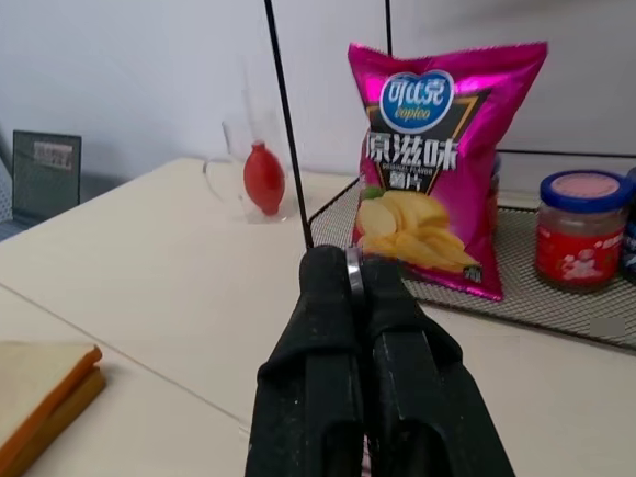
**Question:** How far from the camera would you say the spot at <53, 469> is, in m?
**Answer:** About 0.265 m.

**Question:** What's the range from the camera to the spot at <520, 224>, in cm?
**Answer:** Depth: 42.7 cm.

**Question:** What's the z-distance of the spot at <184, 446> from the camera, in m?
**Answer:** Depth: 0.269 m.

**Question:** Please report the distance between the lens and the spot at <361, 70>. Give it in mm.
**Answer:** I'd say 332 mm.

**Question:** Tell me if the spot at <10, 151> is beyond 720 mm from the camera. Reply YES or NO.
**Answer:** YES

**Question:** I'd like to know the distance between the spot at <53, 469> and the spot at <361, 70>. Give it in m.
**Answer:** It's about 0.348 m.

